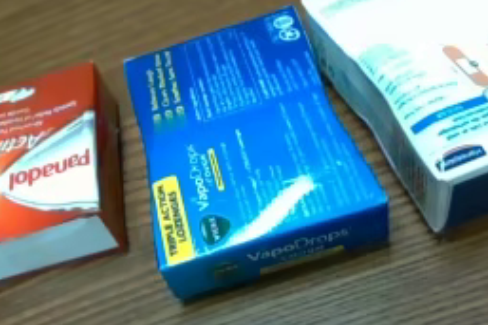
(1) For a person standing where the camera is and facing the same way, which hand, right or left, is nearer to the red pack?
Solution: Left.
(2) Does moving the red pack to the image centre require increasing its x-coordinate?
Solution: Yes.
